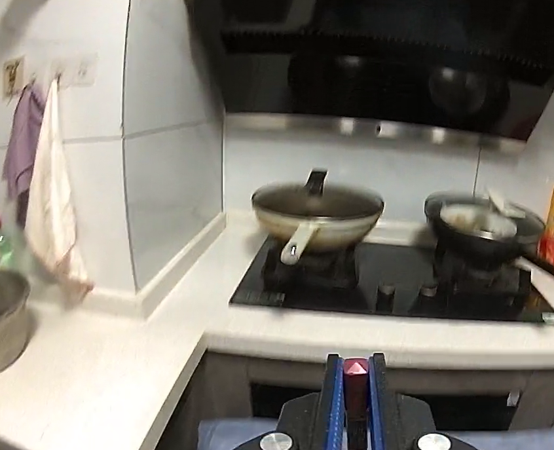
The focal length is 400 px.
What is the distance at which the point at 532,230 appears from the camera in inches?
32.66

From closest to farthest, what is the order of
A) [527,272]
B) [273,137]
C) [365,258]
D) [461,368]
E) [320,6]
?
[461,368] → [320,6] → [527,272] → [365,258] → [273,137]

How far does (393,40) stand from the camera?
77.7cm

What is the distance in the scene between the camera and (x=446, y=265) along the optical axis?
966 mm

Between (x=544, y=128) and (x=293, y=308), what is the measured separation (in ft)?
3.110

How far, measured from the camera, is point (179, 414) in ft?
2.230

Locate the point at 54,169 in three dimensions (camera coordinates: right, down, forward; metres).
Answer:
(-0.422, -0.108, 0.669)

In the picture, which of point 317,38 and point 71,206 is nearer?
point 71,206

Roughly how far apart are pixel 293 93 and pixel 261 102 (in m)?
0.094

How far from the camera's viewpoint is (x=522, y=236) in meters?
0.793

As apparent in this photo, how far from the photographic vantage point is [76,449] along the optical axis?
44.6 centimetres

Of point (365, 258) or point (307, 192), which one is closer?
point (307, 192)

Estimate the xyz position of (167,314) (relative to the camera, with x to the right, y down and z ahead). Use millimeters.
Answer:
(-231, 177, 798)

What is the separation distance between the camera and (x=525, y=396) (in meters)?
0.688

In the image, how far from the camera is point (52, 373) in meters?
0.594

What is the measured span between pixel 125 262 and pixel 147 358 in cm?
19.3

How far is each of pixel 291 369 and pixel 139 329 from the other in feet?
1.020

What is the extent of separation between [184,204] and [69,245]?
34.5 cm

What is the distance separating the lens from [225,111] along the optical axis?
1.131 metres

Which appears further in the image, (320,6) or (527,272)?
(527,272)

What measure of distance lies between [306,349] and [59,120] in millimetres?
643

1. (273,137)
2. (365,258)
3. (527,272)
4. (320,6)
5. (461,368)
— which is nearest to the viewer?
(461,368)

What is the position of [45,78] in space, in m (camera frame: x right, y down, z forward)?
(-0.466, -0.288, 0.662)
